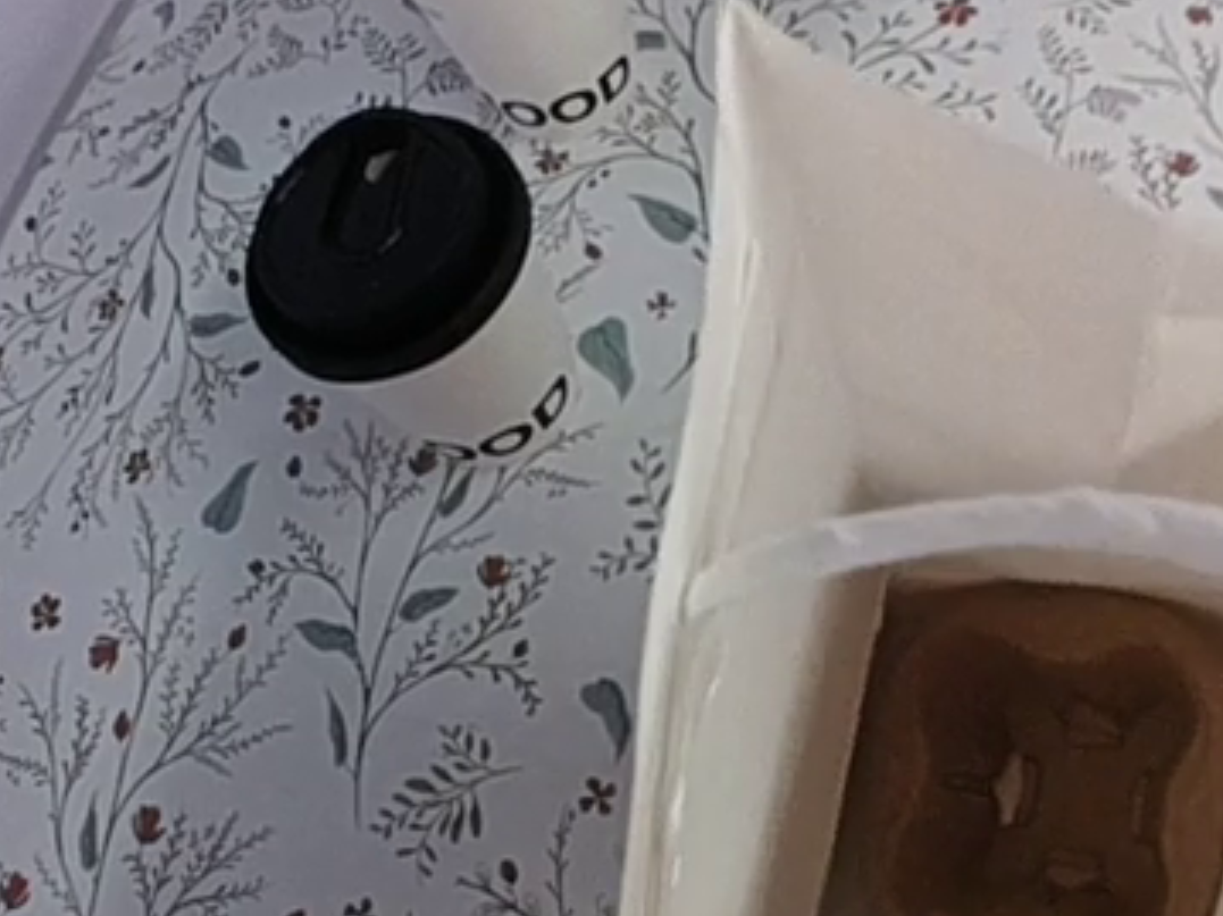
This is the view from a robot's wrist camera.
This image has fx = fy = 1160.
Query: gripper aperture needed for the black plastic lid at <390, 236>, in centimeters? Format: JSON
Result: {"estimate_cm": 8.5}
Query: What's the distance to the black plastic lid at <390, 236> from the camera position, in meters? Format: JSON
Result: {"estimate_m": 0.313}
